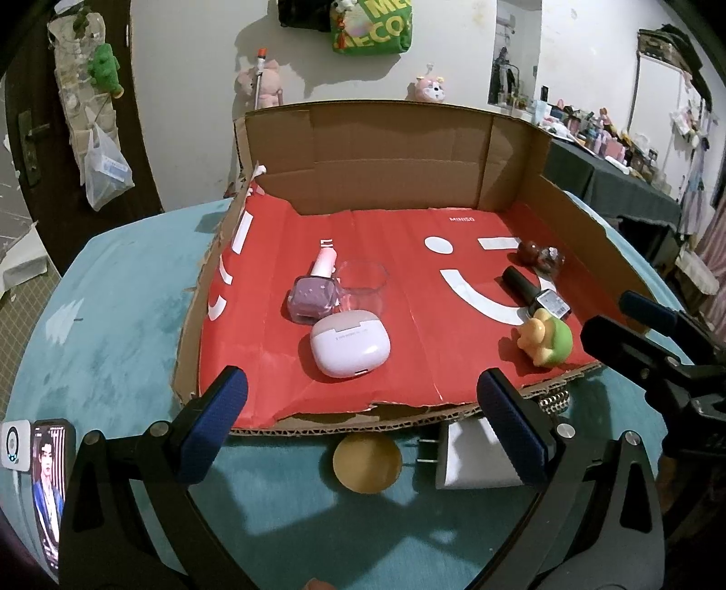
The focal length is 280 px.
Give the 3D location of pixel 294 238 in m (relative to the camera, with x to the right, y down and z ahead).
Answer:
(-0.070, -0.054, 0.285)

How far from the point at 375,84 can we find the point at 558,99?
1.076 metres

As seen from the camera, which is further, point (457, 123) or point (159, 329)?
point (457, 123)

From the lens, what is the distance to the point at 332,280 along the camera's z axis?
222mm

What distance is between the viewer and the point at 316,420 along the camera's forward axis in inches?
5.51

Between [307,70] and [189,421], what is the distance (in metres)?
1.313

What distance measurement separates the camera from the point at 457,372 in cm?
18.3

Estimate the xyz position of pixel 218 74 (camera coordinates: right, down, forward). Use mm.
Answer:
(-626, -950, 843)

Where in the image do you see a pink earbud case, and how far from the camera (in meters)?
(350,345), 0.172 meters

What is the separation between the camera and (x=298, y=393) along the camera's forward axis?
0.171 m

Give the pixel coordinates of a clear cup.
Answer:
(363, 282)

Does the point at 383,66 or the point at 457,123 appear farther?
the point at 383,66

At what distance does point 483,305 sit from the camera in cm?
22.8

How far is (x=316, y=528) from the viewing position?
4.44 inches

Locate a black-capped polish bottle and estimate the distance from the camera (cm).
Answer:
[536,293], 21.7 cm

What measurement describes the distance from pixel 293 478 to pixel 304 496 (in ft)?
0.044

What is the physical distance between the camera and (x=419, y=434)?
0.513ft

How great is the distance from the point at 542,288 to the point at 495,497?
8.26 inches

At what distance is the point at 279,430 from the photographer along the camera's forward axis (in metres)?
0.120

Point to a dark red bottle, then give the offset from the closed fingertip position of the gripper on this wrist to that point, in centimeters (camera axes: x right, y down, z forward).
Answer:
(540, 257), offset (19.6, -7.0, 12.9)

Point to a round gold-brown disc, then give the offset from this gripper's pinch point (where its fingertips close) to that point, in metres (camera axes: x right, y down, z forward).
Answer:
(368, 463), offset (0.004, 0.059, 0.000)

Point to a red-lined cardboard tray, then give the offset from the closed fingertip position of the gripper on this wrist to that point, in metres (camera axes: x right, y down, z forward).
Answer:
(409, 372), offset (0.033, 0.022, 0.053)

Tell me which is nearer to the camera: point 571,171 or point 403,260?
point 403,260
